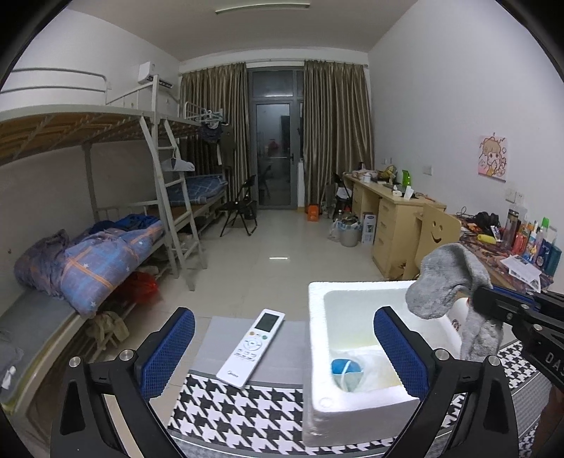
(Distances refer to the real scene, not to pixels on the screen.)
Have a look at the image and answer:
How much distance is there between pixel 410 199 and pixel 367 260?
83.1 cm

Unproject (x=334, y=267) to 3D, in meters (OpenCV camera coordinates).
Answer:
(0.500, 0.217, 2.098)

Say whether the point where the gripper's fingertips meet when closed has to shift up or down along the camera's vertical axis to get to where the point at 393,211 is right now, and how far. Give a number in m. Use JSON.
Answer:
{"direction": "up", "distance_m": 0.313}

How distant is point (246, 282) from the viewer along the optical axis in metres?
1.883

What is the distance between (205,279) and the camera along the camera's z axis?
191.0 centimetres

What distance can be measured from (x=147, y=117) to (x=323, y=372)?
6.143 ft

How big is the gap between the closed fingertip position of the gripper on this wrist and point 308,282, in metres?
1.786

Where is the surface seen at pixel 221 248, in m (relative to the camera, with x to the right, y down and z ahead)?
(-0.732, 0.043, 2.477)

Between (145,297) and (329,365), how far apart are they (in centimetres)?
168.5

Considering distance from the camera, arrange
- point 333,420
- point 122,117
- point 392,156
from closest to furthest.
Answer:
point 333,420
point 122,117
point 392,156

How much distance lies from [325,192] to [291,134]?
121.8cm

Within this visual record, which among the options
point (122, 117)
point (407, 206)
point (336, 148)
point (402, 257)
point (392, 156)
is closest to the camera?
point (122, 117)

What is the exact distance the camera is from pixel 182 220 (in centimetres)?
184.6

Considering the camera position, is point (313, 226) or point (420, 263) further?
point (313, 226)

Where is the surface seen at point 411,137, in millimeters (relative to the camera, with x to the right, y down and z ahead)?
(1509, -1268, 2008)

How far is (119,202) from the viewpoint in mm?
2043

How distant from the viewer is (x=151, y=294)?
1.427 meters

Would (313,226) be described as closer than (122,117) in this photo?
No

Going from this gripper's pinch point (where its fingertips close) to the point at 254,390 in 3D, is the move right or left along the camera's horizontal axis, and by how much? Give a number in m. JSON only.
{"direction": "left", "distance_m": 0.046}

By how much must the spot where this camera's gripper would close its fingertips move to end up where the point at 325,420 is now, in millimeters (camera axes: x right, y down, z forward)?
(35, 113, 6)

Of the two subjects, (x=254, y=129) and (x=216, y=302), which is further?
(x=254, y=129)

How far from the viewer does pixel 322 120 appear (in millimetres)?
3119

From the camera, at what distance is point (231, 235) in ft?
9.341

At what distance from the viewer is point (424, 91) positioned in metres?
1.497

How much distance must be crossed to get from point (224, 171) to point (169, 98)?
1753 millimetres

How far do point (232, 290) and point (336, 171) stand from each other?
271.2cm

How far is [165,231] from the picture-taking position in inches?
65.97
